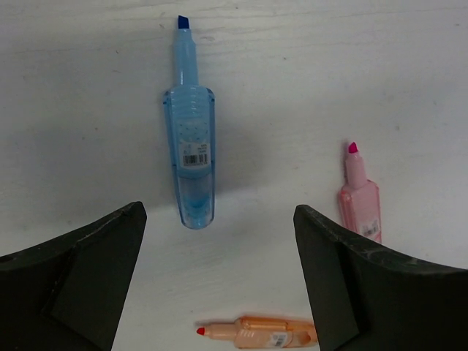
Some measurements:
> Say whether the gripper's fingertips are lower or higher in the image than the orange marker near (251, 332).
Higher
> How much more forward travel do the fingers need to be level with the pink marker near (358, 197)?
Approximately 3 cm
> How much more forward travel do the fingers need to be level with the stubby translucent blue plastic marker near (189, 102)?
Approximately 4 cm
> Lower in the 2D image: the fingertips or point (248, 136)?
The fingertips
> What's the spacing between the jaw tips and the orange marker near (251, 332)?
Approximately 13 cm
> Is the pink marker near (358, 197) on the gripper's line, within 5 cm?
No
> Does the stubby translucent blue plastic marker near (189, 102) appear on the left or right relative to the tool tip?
Left
